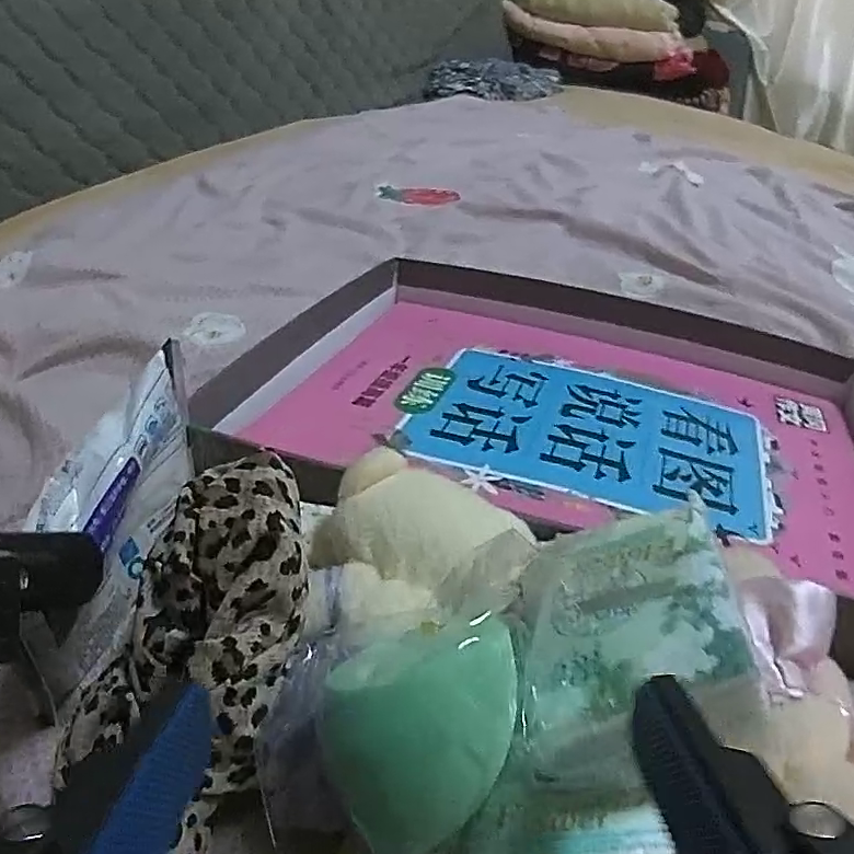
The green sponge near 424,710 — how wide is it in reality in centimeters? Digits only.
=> 4
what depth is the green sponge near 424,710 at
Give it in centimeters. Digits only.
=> 12
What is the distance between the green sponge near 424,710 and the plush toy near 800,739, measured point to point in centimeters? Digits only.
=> 9
